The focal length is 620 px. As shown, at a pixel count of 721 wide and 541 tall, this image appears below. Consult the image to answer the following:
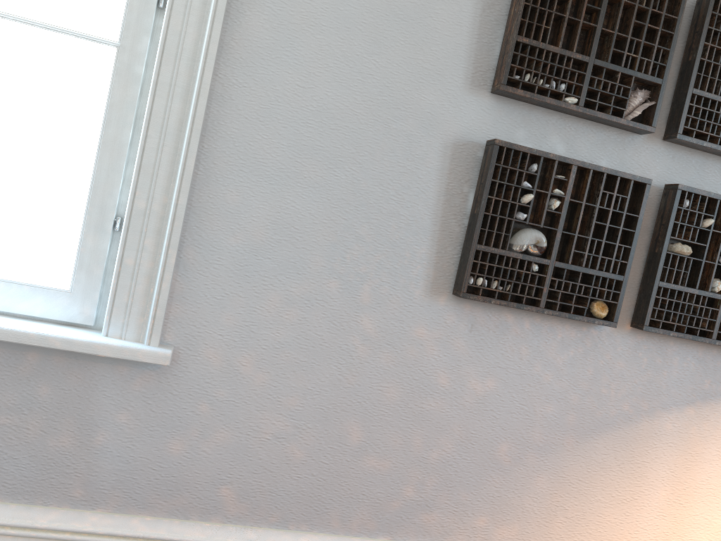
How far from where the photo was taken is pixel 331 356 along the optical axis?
5.25 feet

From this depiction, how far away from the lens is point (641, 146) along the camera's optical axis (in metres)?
1.76

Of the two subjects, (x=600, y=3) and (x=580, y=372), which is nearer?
(x=600, y=3)

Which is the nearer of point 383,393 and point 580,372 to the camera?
point 383,393

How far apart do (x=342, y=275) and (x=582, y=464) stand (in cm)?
89

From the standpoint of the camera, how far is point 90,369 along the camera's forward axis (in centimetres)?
147

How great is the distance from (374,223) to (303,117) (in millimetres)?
320

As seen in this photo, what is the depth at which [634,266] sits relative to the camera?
1.78m

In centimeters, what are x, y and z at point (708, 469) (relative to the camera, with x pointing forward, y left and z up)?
(187, -104, -61)

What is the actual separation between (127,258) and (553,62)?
3.88 feet

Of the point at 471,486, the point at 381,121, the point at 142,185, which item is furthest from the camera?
the point at 471,486

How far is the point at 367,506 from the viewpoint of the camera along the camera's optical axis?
1.64 meters

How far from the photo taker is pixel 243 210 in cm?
153

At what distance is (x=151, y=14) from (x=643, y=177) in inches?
54.2

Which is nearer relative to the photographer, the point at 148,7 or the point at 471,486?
the point at 148,7

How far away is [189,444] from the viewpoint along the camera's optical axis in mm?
1534

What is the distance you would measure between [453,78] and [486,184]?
296mm

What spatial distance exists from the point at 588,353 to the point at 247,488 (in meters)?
1.00

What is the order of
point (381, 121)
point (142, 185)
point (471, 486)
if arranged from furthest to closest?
point (471, 486) > point (381, 121) > point (142, 185)

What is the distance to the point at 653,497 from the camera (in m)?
1.83

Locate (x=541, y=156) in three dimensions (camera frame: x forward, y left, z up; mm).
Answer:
(1610, -467, 283)

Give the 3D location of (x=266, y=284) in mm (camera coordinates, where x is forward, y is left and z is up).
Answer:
(1553, 234, -46)

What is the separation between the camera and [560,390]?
175 centimetres
